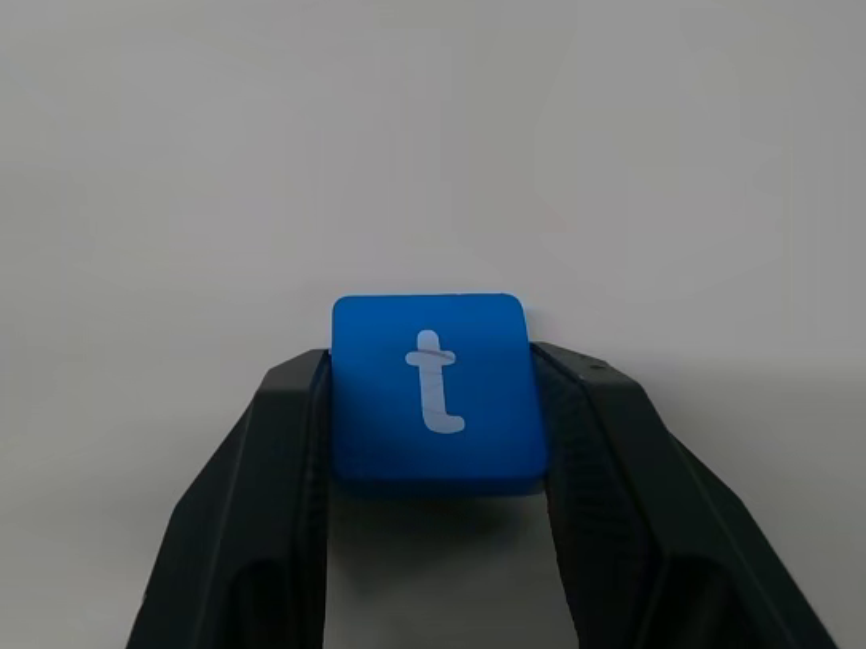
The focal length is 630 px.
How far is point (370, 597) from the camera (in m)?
0.095
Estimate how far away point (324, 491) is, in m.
0.076
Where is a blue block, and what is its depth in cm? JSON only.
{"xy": [433, 391], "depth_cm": 9.3}
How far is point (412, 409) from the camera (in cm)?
9.2
